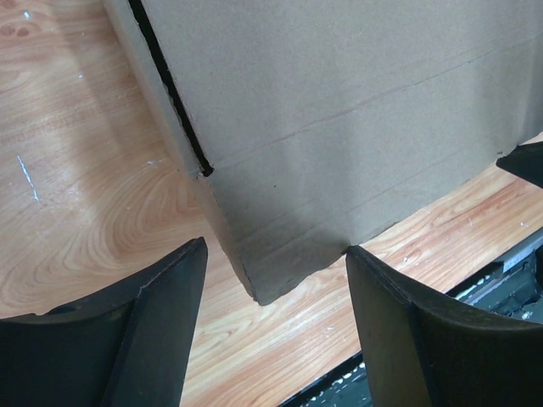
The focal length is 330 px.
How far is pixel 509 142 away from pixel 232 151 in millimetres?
166

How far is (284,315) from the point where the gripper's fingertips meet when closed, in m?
0.098

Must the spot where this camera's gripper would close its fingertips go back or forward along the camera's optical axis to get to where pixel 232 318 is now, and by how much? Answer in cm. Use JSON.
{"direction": "forward", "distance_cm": 6.3}

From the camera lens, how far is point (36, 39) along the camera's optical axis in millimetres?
141

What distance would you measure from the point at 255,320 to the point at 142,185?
114 millimetres

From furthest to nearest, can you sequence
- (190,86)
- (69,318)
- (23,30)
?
(23,30), (190,86), (69,318)

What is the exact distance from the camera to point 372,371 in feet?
0.345

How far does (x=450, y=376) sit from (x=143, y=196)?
0.156m

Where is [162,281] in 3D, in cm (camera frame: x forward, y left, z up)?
(9.6, 3.3, -2.2)

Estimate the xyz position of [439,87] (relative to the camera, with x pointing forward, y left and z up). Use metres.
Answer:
(0.150, -0.075, 0.054)

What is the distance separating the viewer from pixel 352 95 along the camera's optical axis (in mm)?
130

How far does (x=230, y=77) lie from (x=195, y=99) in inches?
0.55

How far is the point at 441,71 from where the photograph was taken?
0.488 feet

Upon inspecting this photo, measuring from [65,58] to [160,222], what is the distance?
0.088 meters

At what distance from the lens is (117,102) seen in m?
0.159

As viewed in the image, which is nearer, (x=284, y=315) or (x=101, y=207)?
(x=101, y=207)

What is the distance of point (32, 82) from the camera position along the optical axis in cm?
14.3

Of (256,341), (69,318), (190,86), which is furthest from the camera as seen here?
(256,341)

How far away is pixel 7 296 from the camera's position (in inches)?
6.21

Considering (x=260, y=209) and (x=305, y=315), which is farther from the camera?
(x=305, y=315)

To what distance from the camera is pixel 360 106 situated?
5.23 inches

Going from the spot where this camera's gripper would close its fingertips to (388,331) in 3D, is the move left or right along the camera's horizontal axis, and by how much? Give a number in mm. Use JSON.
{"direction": "right", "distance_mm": 31}

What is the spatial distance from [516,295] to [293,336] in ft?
0.883

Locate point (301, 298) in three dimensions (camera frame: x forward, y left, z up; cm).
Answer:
(23.2, -1.7, -6.5)

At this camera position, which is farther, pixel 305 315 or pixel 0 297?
pixel 305 315

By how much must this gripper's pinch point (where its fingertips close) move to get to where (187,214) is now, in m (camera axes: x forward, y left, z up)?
(0.036, 0.049, 0.014)

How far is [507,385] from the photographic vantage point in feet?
0.161
